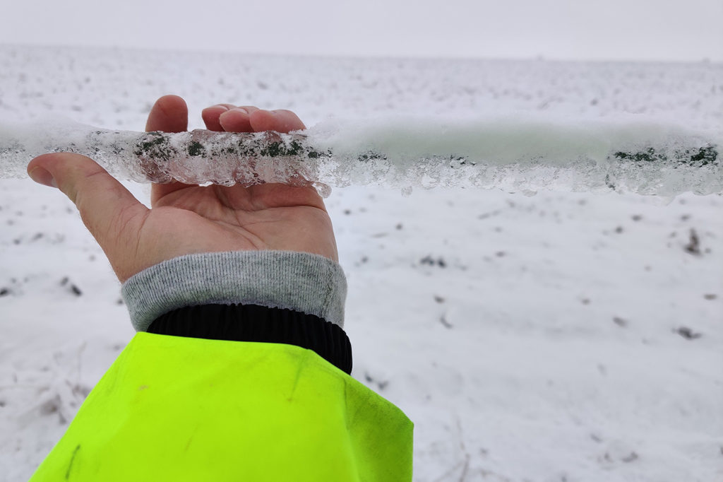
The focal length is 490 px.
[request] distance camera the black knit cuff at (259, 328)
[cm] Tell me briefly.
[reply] It's about 21.0cm away.
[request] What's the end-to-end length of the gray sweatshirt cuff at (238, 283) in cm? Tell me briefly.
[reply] I'd put the gray sweatshirt cuff at (238, 283) at 10.5cm.
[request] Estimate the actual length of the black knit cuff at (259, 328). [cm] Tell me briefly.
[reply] About 8.4cm, I think.
